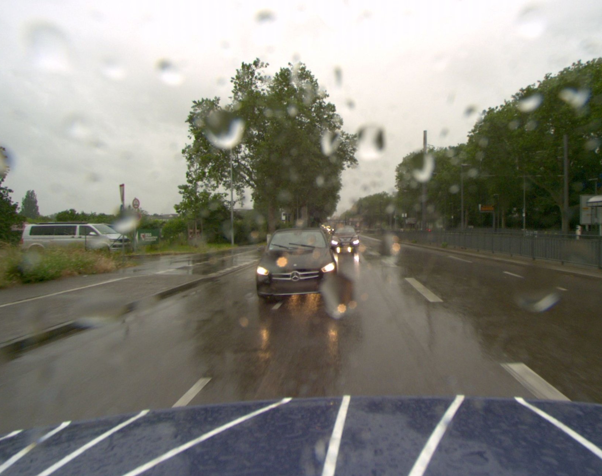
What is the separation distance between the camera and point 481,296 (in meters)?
7.10

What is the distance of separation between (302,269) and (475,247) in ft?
39.4

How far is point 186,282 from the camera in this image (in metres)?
10.7

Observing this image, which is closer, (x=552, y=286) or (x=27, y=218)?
(x=552, y=286)

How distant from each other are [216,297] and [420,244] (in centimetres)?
1908

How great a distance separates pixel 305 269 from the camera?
6912mm

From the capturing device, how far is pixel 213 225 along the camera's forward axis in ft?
108

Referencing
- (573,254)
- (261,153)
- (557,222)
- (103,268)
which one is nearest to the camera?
(573,254)

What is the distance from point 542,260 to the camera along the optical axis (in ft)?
33.7

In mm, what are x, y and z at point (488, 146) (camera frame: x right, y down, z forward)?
(22846, -11055, 37453)

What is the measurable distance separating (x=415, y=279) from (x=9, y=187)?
143 feet

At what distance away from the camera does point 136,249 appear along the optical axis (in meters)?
21.3

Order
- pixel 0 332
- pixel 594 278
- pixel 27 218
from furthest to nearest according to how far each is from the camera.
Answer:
pixel 27 218
pixel 594 278
pixel 0 332

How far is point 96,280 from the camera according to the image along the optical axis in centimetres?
1103

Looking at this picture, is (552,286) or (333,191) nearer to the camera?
(552,286)

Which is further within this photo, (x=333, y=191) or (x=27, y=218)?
(x=333, y=191)

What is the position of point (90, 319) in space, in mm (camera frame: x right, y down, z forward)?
(-3735, 1466, 6806)

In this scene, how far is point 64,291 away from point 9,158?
39.0 meters

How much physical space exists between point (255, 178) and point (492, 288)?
30784mm

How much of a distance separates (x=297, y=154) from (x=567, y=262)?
23.9 meters

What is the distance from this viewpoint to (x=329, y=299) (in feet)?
24.8

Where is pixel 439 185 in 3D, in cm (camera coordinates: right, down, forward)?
(2940, -1089, 6654)

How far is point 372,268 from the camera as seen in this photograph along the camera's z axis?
12.8 metres
